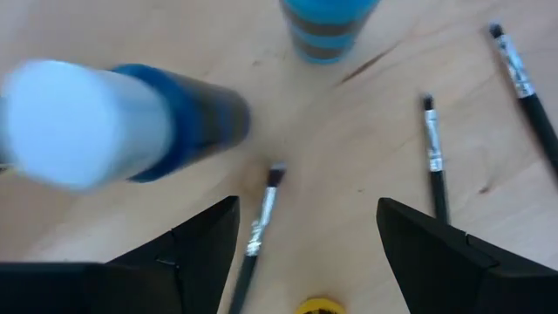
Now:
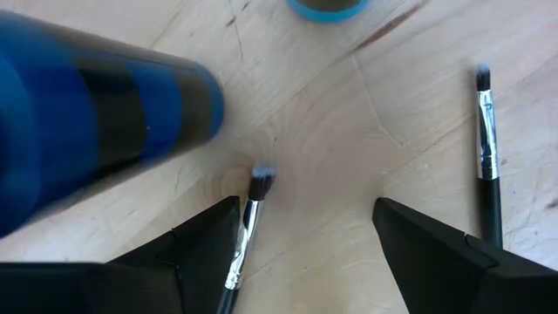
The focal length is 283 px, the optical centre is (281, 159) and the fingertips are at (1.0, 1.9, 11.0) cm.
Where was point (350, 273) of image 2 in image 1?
[345, 244]
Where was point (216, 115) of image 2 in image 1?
[245, 125]
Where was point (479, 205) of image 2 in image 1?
[432, 190]
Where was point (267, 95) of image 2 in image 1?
[280, 111]
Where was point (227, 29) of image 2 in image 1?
[254, 67]
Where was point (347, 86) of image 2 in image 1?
[337, 106]
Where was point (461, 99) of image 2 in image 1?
[415, 116]
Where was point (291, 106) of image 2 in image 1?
[297, 119]
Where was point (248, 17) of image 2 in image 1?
[269, 60]
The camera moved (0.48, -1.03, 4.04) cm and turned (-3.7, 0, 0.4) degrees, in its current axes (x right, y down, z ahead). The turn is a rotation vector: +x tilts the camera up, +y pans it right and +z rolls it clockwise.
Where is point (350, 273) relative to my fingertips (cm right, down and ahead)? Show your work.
In image 1: (345, 244)
Lens distortion: small
Without the rotation = (345, 244) rotated by (3.7, 0, -0.4) degrees = (344, 224)
Disparity in y = 224 − 273 = -49 px
Pixels from centre = 224 − 159 = 65 px
Depth = (focal length × move down − pixels from centre × move ahead) / disparity = (283 × (-1.03) − 65 × 4.04) / (-49) = (-291.49 − 262.6) / (-49) = -554.09 / (-49) = 11.3 cm
Right of the camera = (x − centre x) × depth / focal length = (350 − 281) × 11.3 / 283 = 2.8 cm
Down from the camera = (y − centre y) × depth / focal length = (273 − 159) × 11.3 / 283 = 4.6 cm
Offset = (right, down, depth) − fingertips = (2.8, 4.6, 11.3) − (1.0, 1.9, 11.0) = (1.8, 2.7, 0.3) cm
Would closing now pinch that exact spot? no
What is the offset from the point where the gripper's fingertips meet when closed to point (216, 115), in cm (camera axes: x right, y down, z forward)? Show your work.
In image 1: (245, 125)
Lens distortion: small
Without the rotation = (245, 125) rotated by (3.7, 0, -0.4) degrees = (244, 107)
Disparity in x = 244 − 216 = 28 px
Pixels from centre = 244 − 281 = -37 px
Depth = (focal length × move right − pixels from centre × move ahead) / disparity = (283 × 0.48 − (-37) × 4.04) / 28 = (135.84 − (-149.48)) / 28 = 285.32 / 28 = 10.2 cm
Right of the camera = (x − centre x) × depth / focal length = (216 − 281) × 10.2 / 283 = -2.3 cm
Down from the camera = (y − centre y) × depth / focal length = (115 − 159) × 10.2 / 283 = -1.6 cm
Offset = (right, down, depth) − fingertips = (-2.3, -1.6, 10.2) − (1.0, 1.9, 11.0) = (-3.3, -3.5, -0.8) cm
Would closing now pinch that exact spot? no
